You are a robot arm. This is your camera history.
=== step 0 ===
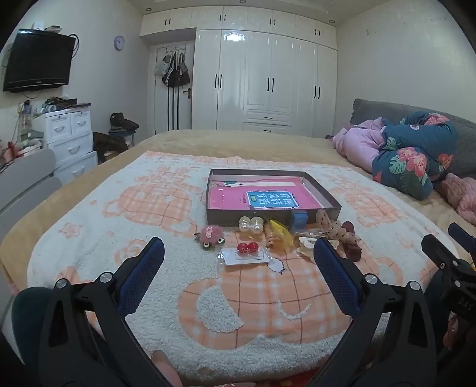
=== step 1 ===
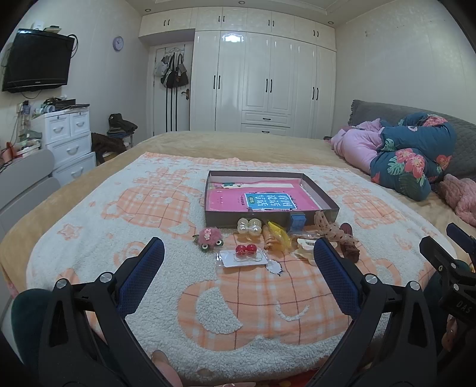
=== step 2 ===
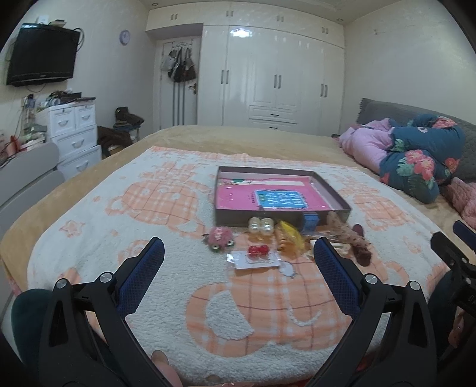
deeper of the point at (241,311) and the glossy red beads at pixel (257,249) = The glossy red beads at pixel (257,249)
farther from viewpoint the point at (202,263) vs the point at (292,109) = The point at (292,109)
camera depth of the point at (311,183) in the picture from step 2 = 0.55 meters
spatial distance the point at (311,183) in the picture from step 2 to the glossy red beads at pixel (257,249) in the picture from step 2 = 0.37 meters
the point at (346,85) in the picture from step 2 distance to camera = 2.30 meters
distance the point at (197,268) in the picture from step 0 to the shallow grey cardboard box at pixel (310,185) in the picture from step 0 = 0.42 meters
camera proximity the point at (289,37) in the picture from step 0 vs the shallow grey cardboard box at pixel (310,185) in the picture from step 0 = The shallow grey cardboard box at pixel (310,185) in the picture from step 0
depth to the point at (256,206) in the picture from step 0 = 0.43 meters
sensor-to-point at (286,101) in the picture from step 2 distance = 2.54 meters
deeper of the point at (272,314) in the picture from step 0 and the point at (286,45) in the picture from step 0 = The point at (286,45) in the picture from step 0
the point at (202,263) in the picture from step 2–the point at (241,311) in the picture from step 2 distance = 0.09 meters
